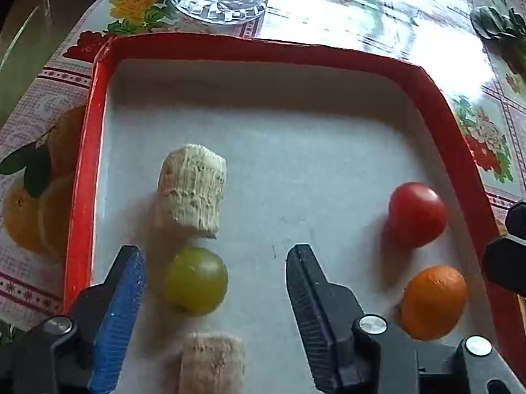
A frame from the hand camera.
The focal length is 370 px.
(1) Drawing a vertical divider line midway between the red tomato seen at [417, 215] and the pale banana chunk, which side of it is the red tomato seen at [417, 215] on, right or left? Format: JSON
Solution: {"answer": "right"}
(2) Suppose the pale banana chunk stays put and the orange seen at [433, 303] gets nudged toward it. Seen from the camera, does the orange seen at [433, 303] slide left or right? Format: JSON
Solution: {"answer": "left"}
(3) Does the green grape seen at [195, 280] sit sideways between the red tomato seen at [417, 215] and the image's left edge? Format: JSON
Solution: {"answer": "yes"}
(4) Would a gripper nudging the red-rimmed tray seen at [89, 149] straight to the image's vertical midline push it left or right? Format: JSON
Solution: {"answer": "right"}
